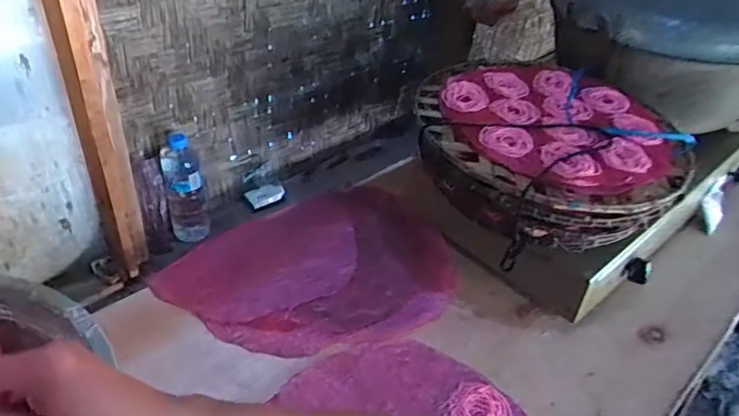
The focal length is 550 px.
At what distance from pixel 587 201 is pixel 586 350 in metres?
0.24

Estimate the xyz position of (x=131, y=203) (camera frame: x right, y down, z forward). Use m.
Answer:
(-0.389, -0.007, 0.893)

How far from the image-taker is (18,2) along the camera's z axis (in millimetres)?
671

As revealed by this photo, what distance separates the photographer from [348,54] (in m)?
1.23

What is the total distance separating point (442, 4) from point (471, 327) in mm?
841

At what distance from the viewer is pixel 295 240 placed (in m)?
0.97

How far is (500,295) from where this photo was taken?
0.88m

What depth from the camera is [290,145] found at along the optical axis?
1.21 m

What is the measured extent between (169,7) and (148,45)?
0.07 meters

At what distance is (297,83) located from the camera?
115.1 cm

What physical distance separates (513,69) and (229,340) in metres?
0.66

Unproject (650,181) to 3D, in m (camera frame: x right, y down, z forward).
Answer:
(0.396, -0.038, 0.770)

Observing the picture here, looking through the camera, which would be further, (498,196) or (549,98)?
(549,98)

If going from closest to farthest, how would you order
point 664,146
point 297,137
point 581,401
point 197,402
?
point 197,402
point 581,401
point 664,146
point 297,137

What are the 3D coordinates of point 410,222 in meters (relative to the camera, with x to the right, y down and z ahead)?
(0.075, 0.027, 0.999)

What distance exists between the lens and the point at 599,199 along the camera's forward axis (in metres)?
0.74

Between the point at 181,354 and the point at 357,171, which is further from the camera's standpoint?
the point at 357,171

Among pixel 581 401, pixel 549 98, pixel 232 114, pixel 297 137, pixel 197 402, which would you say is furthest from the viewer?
pixel 297 137

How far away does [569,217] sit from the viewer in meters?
0.73

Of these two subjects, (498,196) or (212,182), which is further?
(212,182)

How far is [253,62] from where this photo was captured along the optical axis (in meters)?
1.04

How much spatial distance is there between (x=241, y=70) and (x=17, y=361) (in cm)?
81.9

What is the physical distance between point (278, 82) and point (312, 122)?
0.15 metres
